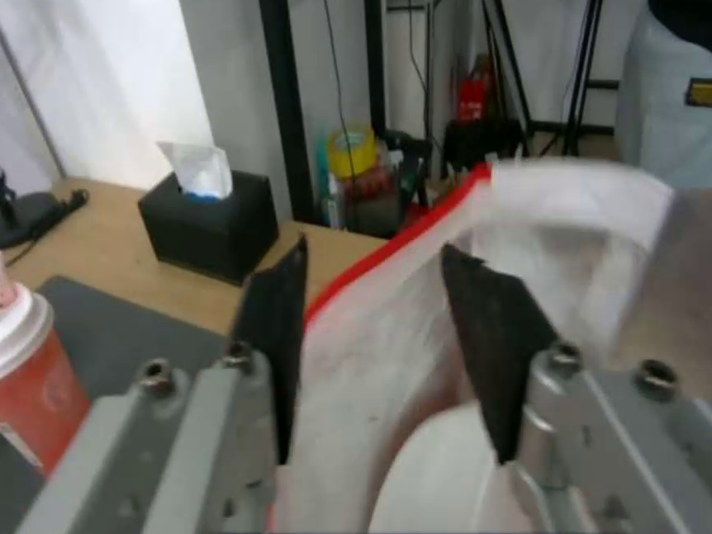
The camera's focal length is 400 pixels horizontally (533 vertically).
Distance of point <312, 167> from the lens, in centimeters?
106.6 cm

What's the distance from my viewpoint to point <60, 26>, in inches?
31.3 in

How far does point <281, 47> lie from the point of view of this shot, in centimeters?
76.5 cm

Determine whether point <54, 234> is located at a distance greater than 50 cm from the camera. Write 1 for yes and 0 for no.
1

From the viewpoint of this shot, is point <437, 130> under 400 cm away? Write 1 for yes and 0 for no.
1

